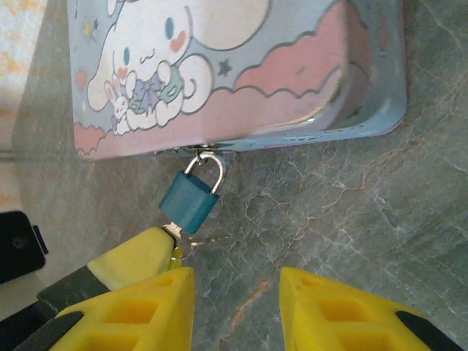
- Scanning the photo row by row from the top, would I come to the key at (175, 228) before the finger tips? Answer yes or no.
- Yes.
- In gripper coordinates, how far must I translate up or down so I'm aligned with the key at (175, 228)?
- The up/down move of the end effector in its own frame that lines it up with the key at (175, 228) is 2.1 centimeters down.
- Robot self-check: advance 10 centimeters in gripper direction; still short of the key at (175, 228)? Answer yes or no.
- no
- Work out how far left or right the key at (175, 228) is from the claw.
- For the fingers to line up with the key at (175, 228), the hand should shift 3.4 centimeters left.
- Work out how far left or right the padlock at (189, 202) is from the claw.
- The left-right offset of the padlock at (189, 202) with respect to the end effector is 2.5 centimeters left.
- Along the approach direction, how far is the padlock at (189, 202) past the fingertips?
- Counting only the direction the gripper points, the padlock at (189, 202) is ahead of the jaw tips by 5.4 centimeters.
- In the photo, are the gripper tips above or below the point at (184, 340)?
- The gripper tips appear above the point at (184, 340) in the photo.
